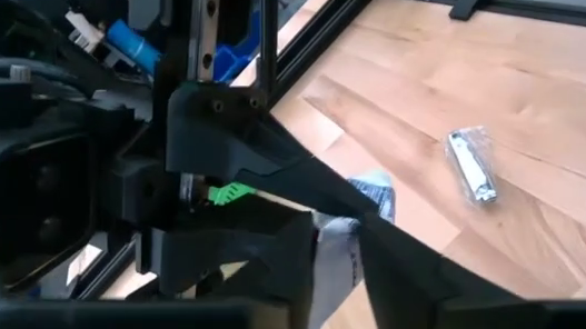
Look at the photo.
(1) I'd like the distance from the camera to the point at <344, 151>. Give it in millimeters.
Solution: It's about 406 millimeters away.
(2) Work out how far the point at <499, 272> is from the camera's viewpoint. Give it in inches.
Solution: 9.5 inches.
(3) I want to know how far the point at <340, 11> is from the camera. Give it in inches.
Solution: 21.8 inches, roughly.
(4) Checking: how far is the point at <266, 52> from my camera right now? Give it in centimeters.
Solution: The camera is 52.8 centimeters from the point at <266, 52>.
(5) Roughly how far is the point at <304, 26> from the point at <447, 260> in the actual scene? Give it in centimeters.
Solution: roughly 57.4 centimeters
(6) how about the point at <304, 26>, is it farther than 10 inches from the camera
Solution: yes
